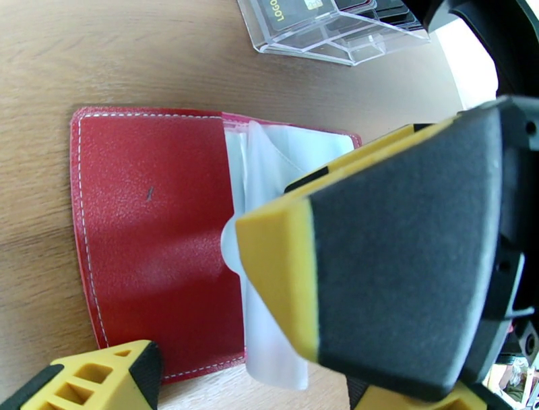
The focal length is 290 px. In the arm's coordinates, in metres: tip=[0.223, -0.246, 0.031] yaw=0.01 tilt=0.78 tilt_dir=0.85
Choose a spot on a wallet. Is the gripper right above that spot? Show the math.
Wallet: at (152, 195)
Spot straight below the gripper: (234, 335)
Offset right in the image ≈ -0.033 m
Offset up in the image ≈ 0.053 m
Image right, in the arm's axes = (cos(yaw), sin(yaw)) = (cos(0.01), sin(0.01)) = (1.000, 0.010)
Image up, in the arm's axes = (-sin(yaw), cos(yaw)) = (-0.010, 1.000)
Move = offset right × image right + offset up × image up = -0.033 × (1.000, 0.010) + 0.053 × (-0.010, 1.000) = (-0.034, 0.053) m
New position = tip + move = (0.223, -0.246) + (-0.034, 0.053) = (0.189, -0.193) m
Distance to move = √((-0.034)² + 0.053²) = 0.063 m
Lined up (within 0.02 m)? 0.063 ≥ 0.02, so no
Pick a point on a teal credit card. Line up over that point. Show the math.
Teal credit card: at (283, 13)
Spot straight below the gripper: (234, 335)
Offset right in the image ≈ 0.015 m
Offset up in the image ≈ 0.149 m
Image right, in the arm's axes = (cos(yaw), sin(yaw)) = (cos(0.01), sin(0.01)) = (1.000, 0.010)
Image up, in the arm's axes = (-sin(yaw), cos(yaw)) = (-0.010, 1.000)
Move = offset right × image right + offset up × image up = 0.015 × (1.000, 0.010) + 0.149 × (-0.010, 1.000) = (0.014, 0.149) m
New position = tip + move = (0.223, -0.246) + (0.014, 0.149) = (0.237, -0.097) m
Distance to move = √(0.014² + 0.149²) = 0.150 m
Lined up to begin with (within 0.02 m)? 0.150 ≥ 0.02, so no
